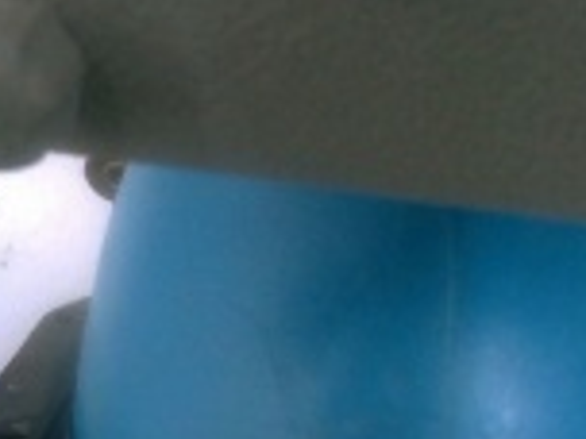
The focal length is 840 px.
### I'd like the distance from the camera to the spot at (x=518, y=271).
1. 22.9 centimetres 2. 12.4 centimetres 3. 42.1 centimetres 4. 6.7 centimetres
4

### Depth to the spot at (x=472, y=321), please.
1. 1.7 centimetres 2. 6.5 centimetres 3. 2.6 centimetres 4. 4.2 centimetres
2

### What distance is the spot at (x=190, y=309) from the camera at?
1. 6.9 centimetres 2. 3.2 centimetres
1

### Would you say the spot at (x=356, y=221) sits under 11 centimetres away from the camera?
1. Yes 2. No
1

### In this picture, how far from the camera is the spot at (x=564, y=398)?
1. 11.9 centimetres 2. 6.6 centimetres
2

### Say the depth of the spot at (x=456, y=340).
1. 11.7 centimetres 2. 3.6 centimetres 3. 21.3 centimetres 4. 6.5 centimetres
4

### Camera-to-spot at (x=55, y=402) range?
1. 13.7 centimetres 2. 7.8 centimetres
2

